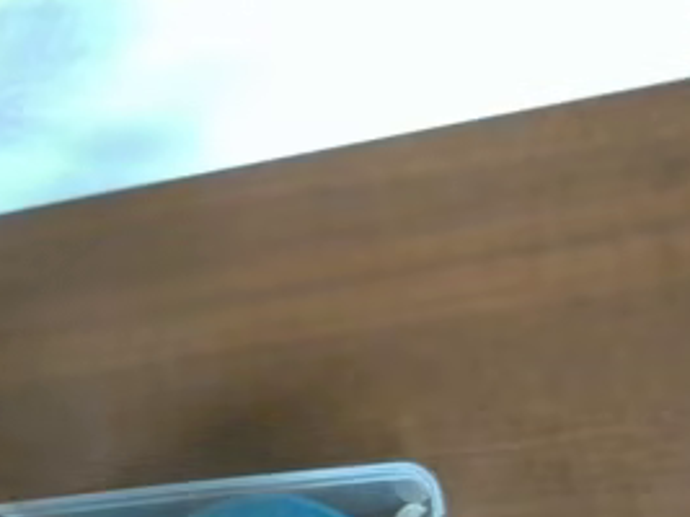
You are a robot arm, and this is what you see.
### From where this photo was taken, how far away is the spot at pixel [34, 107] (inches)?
approximately 23.1 inches

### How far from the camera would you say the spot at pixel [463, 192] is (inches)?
approximately 23.7 inches

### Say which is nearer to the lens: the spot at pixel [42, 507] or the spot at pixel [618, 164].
the spot at pixel [42, 507]

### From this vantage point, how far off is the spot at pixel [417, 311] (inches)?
approximately 22.6 inches

